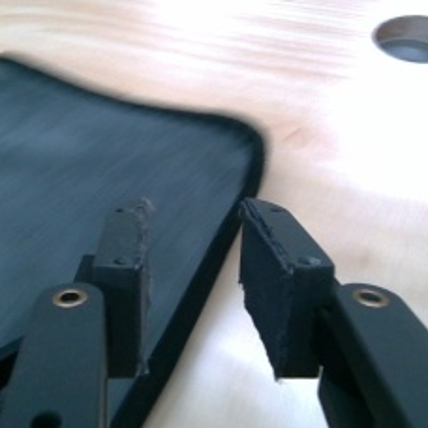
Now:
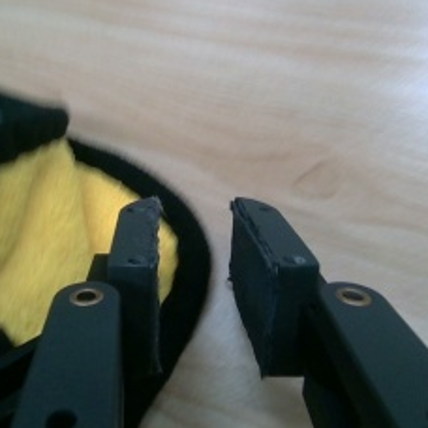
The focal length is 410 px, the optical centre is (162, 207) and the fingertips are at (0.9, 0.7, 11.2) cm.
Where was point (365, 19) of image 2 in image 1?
[318, 52]
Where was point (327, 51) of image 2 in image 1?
[297, 70]
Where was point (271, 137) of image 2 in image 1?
[268, 117]
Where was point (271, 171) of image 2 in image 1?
[269, 135]
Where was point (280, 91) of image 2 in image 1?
[271, 91]
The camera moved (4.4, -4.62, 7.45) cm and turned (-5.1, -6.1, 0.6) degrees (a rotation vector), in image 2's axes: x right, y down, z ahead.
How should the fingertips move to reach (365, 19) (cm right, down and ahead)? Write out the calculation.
Same point in image 1: (318, 52)
Lens distortion: small, but the point shifts too little to triangulate reliably
Estimated depth ≈ 15.5 cm
Right of the camera = (x − centre x) × depth ÷ focal length = (365 − 162) × 15.5 ÷ 410 = 7.7 cm
Down from the camera = (y − centre y) × depth ÷ focal length = (19 − 207) × 15.5 ÷ 410 = -7.1 cm
From the fingertips = (right, down, depth) − fingertips = (7.7, -7.1, 15.5) − (0.9, 0.7, 11.2) = (6.8, -7.8, 4.3) cm
Would closing now pinch that exact spot? no
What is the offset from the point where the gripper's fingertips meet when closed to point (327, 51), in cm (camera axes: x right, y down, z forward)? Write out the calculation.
Same point in image 1: (297, 70)
Lens distortion: small
Without the rotation = (297, 70) rotated by (5.1, 6.1, -0.6) degrees = (352, 19)
Disparity in y = 19 − 51 = -32 px
Pixels from centre = 19 − 207 = -188 px
Depth = (focal length × move down − pixels from centre × move ahead) ÷ disparity = (410 × (-4.62) − (-188) × 7.45) ÷ (-32) = (-1894.2 − (-1400.6)) ÷ (-32) = -493.6 ÷ (-32) = 15.4 cm
Right of the camera = (x − centre x) × depth ÷ focal length = (327 − 162) × 15.4 ÷ 410 = 6.2 cm
Down from the camera = (y − centre y) × depth ÷ focal length = (51 − 207) × 15.4 ÷ 410 = -5.9 cm
From the fingertips = (right, down, depth) − fingertips = (6.2, -5.9, 15.4) − (0.9, 0.7, 11.2) = (5.3, -6.6, 4.2) cm
Would closing now pinch that exact spot? no
